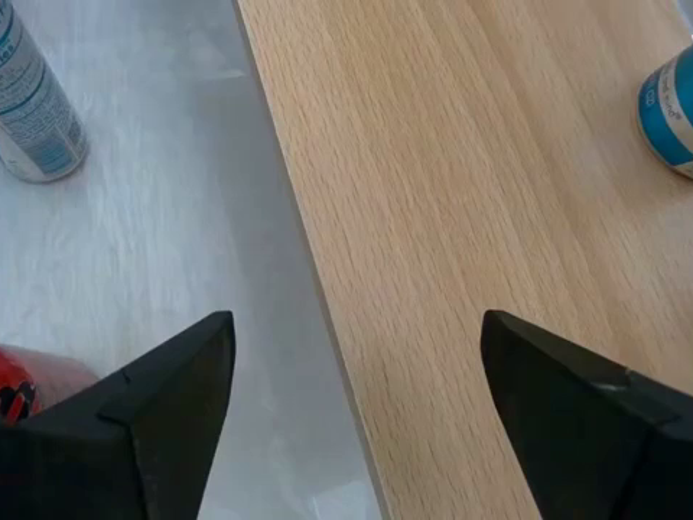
Which has more distance from the camera: the surface at (134, 306) or the surface at (683, 77)?
1) the surface at (134, 306) 2) the surface at (683, 77)
1)
distance from camera to the surface at (166, 36)?
1) 54.6 cm 2) 11.1 cm 3) 32.1 cm 4) 18.9 cm
3)
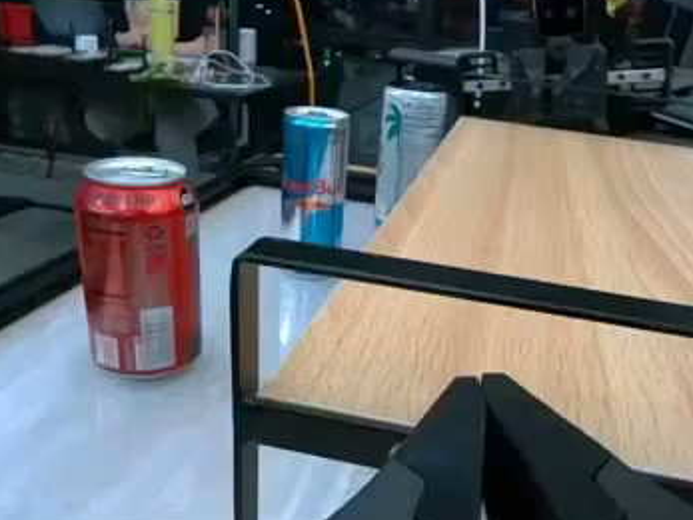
Which has more distance from the camera: the surface at (530, 249) or the surface at (22, 29)?
1) the surface at (22, 29) 2) the surface at (530, 249)
1)
distance from camera to the surface at (162, 95)?
1) 47.5 cm 2) 99.7 cm 3) 209.3 cm 4) 22.6 cm
3)
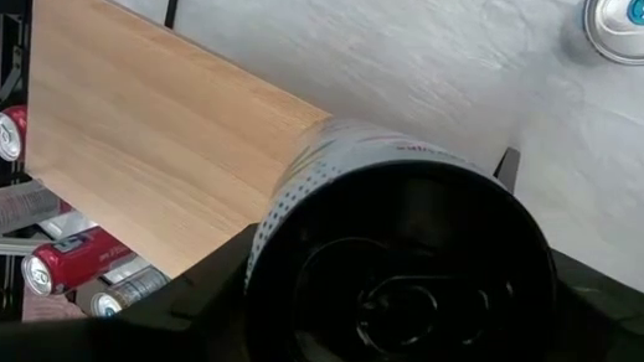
distance from camera to the surface at (599, 57)?
1) 14.4 cm 2) 6.9 cm 3) 29.9 cm
3)
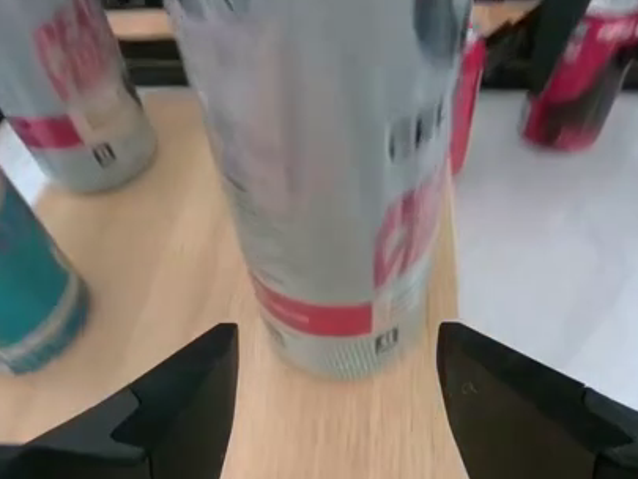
distance from camera to the surface at (503, 29)?
1) 84.7 cm 2) 47.1 cm
2)
